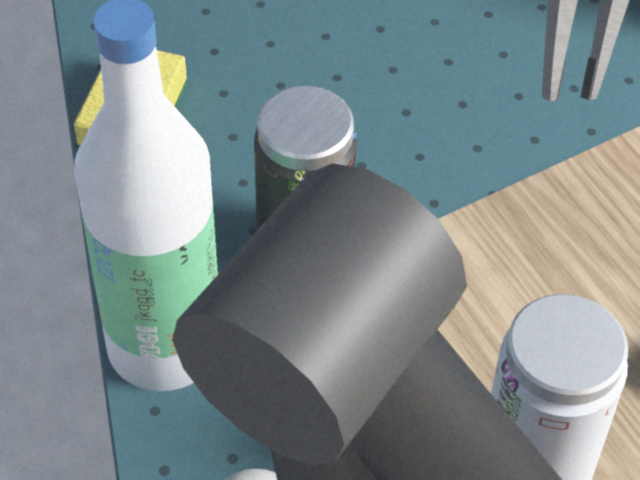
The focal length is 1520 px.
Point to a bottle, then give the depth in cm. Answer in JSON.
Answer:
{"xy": [143, 203], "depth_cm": 82.8}

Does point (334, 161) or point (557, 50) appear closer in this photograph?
point (557, 50)

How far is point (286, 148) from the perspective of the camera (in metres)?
0.922

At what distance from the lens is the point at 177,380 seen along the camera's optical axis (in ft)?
3.200

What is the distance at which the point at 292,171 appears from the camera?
93.2 cm

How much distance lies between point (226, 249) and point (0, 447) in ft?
2.229

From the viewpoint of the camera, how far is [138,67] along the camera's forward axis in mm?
772

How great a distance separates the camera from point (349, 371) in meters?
0.508

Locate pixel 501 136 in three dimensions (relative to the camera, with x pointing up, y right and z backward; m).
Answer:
(0.076, 0.133, -1.114)

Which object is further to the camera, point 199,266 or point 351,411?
point 199,266

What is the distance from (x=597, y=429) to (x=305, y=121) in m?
0.257

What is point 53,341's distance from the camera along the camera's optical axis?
171.1 cm

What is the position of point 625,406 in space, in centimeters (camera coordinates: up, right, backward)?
(-10.7, 19.7, -97.9)

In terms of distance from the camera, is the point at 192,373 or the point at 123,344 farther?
the point at 123,344

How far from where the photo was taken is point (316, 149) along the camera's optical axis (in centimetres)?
92.2

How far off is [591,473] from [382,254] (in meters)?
0.432

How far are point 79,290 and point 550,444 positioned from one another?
99.0 centimetres

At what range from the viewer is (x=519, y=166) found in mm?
1097
